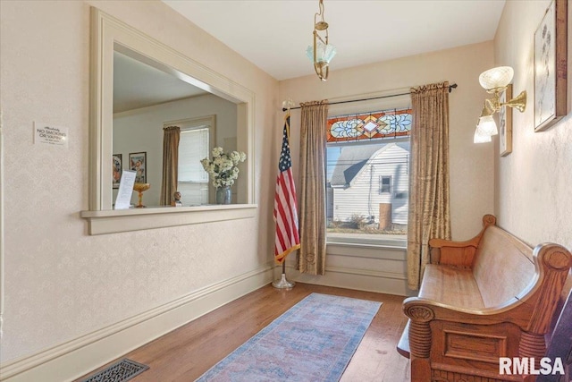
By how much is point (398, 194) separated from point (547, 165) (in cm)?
221

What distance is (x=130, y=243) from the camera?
2.34 metres

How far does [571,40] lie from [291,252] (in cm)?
343

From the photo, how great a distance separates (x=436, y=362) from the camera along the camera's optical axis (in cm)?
133

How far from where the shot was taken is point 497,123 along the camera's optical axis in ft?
10.0

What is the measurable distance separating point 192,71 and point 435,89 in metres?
2.51

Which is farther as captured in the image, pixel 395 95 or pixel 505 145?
pixel 395 95

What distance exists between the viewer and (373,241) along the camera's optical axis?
377 cm

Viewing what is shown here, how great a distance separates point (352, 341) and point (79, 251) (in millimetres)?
2055

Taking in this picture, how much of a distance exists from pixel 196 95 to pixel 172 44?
1.88 metres

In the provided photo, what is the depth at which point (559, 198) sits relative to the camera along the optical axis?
1.31 meters

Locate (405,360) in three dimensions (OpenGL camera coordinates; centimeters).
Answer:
(82, -117, -215)

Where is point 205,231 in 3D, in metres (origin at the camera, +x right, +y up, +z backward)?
(-0.79, -0.39, -3.06)

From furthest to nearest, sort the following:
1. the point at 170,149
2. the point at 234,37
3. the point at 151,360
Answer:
the point at 170,149 > the point at 234,37 > the point at 151,360

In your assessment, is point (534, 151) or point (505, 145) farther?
point (505, 145)

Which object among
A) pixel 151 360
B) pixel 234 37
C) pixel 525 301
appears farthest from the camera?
pixel 234 37

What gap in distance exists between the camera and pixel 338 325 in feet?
8.98

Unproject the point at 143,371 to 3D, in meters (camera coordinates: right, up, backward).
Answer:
(-0.92, -1.17, -2.02)

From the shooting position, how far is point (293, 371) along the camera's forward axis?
2027mm

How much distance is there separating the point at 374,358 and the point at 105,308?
1908mm

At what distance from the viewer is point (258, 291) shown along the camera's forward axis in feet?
12.3

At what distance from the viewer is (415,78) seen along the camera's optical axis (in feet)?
11.6

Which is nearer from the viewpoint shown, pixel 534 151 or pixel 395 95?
pixel 534 151
